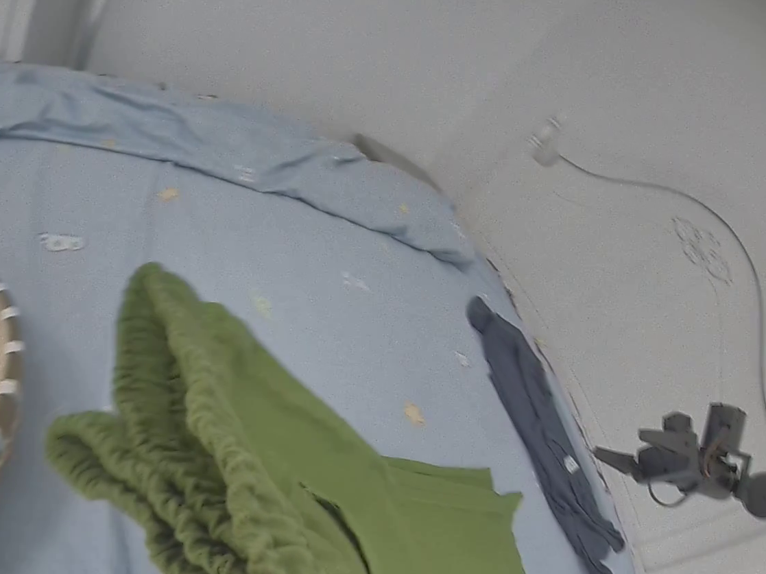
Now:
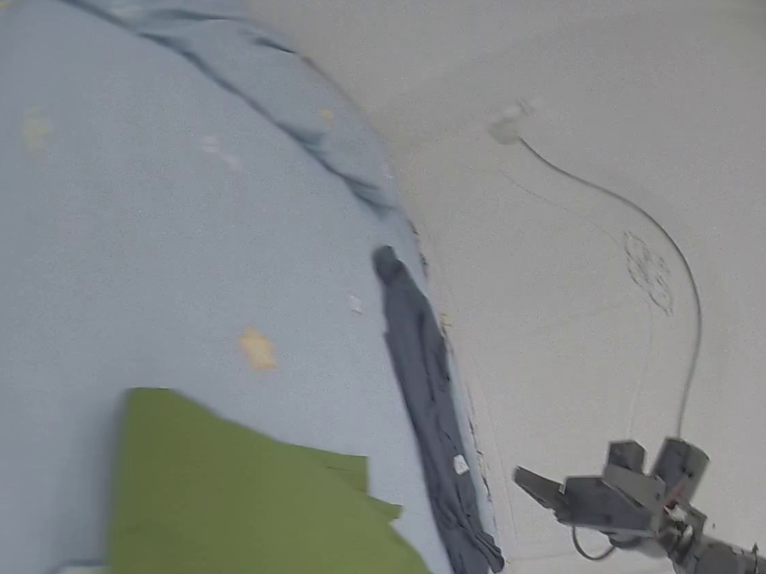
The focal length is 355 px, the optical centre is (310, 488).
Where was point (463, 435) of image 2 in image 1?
[572, 439]
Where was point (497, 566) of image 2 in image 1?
[617, 546]
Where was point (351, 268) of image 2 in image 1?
[453, 330]
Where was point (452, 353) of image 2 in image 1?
[550, 369]
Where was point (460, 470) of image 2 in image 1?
[571, 468]
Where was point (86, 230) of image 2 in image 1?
[315, 367]
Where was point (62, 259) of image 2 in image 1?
[313, 387]
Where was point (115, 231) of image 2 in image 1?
[327, 363]
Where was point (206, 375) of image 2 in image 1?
[392, 434]
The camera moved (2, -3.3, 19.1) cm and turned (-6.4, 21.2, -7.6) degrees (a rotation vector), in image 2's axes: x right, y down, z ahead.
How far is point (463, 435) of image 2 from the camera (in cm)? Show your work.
In image 1: (572, 439)
Lens distortion: too large to triangulate
Estimated depth ≈ 70.4 cm
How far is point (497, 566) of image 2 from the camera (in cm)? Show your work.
In image 1: (617, 546)
Lens distortion: too large to triangulate
Estimated depth ≈ 61.7 cm
